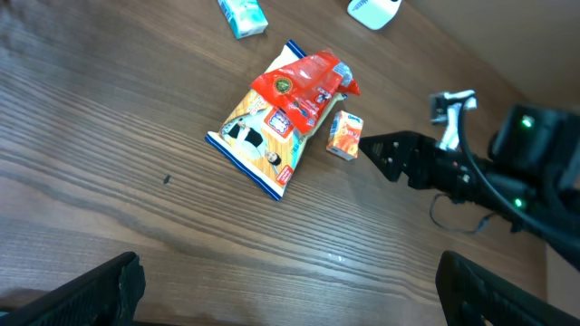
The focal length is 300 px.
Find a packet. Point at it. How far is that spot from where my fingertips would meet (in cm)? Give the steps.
Where the fingertips would meet: at (287, 267), depth: about 9.5 cm
Packet: at (299, 87), depth: about 43.5 cm
Forward = object depth - fingertip depth = 43.5 - 9.5 = 34.0 cm
Right of the fingertips: about 1.4 cm
Down from the fingertips: about -14.6 cm
Straight-line distance = sqrt(forward^2 + right^2 + down^2) = sqrt(34.0^2 + 1.4^2 + (-14.6)^2) = 37.0 cm
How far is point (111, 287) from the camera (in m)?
0.08
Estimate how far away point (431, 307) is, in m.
0.57
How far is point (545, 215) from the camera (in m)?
0.28
